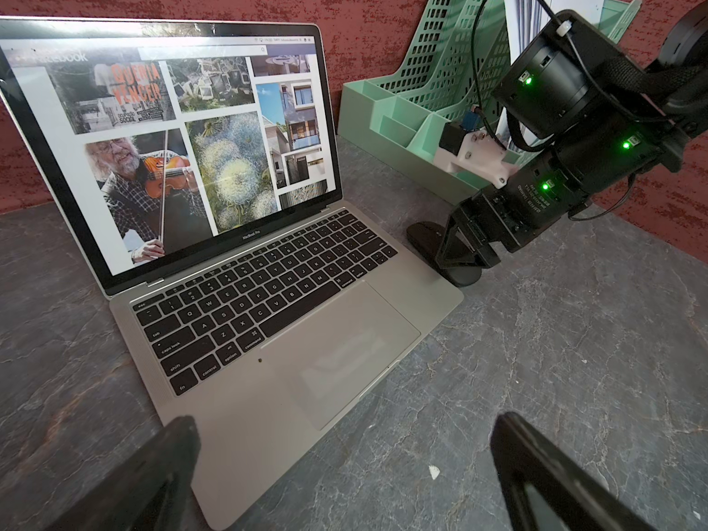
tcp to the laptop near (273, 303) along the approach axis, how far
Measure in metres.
0.198 m ahead.
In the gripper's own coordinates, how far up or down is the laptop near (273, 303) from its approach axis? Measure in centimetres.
The gripper should go 9.7 cm down.
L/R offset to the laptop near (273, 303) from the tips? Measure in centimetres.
It's 7.4 cm to the left.
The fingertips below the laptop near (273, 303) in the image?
Yes.
